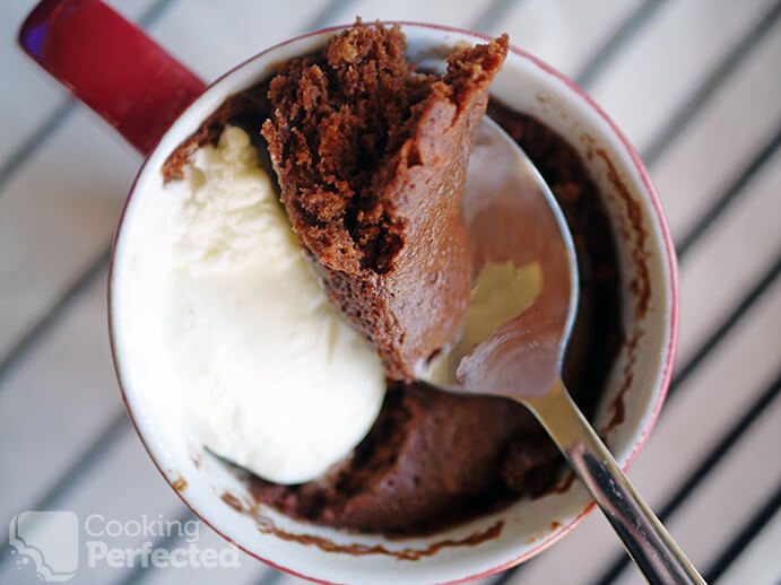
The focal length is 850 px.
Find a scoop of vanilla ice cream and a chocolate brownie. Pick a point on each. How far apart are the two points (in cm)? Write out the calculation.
Scoop of vanilla ice cream: at (260, 326), depth ≈ 13.2 cm
Chocolate brownie: at (381, 182), depth ≈ 10.7 cm
Difference across the image ≈ 2.7 cm
Depth difference = 13.2 − 10.7 = 2.5 cm
Straight-line distance = √(difference across the image² + depth difference²) = √(2.7² + 2.5²) = 3.7 cm
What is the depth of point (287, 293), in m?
0.133
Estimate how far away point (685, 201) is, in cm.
14.9
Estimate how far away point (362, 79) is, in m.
0.116
